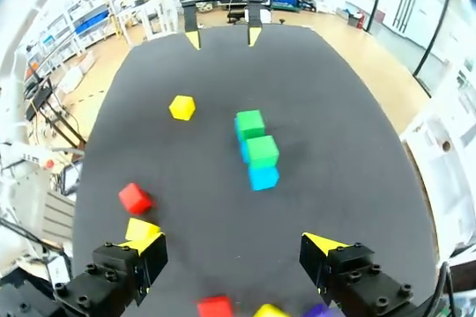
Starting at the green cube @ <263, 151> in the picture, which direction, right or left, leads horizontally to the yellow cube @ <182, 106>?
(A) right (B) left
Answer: (B)
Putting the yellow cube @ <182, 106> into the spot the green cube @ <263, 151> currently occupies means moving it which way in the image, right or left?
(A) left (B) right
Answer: (B)
